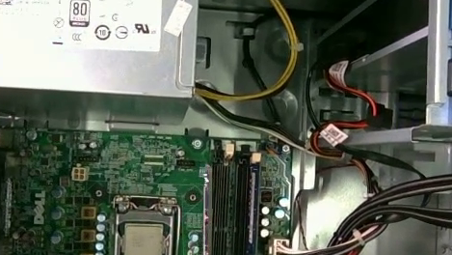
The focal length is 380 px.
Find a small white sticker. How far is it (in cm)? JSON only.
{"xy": [182, 9], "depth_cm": 16.8}
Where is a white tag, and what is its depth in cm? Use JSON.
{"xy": [332, 134], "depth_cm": 24.2}
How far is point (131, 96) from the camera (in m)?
0.173
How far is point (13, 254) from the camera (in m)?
0.301
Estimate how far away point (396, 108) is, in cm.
32.3
